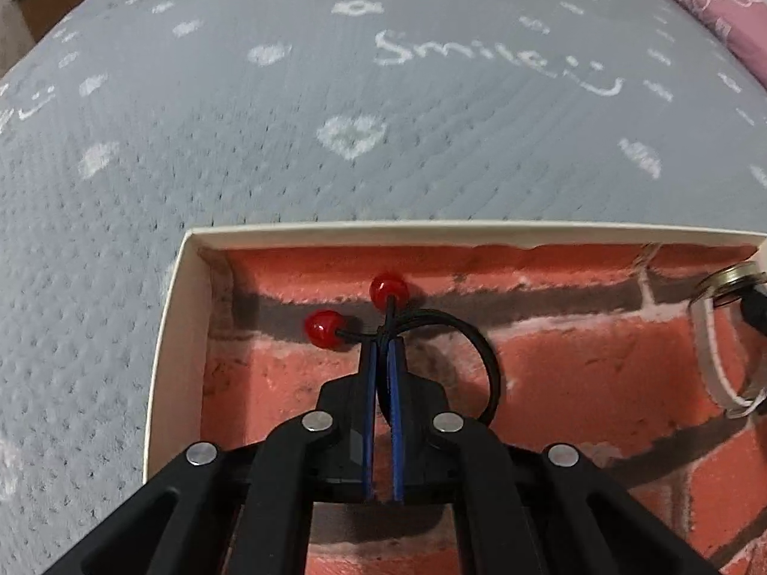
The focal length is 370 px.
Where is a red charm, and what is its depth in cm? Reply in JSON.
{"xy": [389, 284], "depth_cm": 14.1}
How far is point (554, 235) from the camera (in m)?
0.14
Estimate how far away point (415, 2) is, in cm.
33.0
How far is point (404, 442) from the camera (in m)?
0.08
